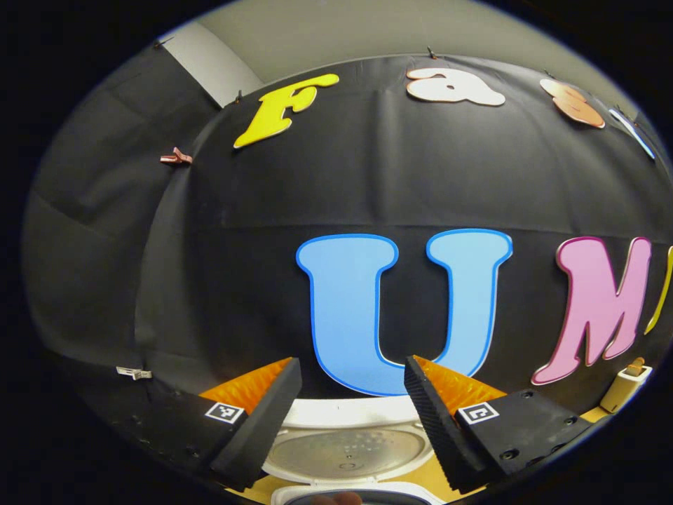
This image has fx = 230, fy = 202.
Find the distance between the surface at (187, 252) and the camera. (in centimeters) Round it. Digits only. Answer: 51
I'd like the distance from the camera to the surface at (298, 124). (in centimeters) Round it. Digits only. Answer: 48
how far away is the surface at (276, 280) from the surface at (518, 291)
(in centimeters) Round it. Digits only. Answer: 40
Let me know the depth of the surface at (276, 280). (in centimeters) Round it. Digits only. Answer: 39
Check whether the distance from the camera to the surface at (409, 281) exceeds 60 cm. Answer: no
whats closer to the camera the surface at (329, 369) or the surface at (518, 291) Answer: surface at (518, 291)
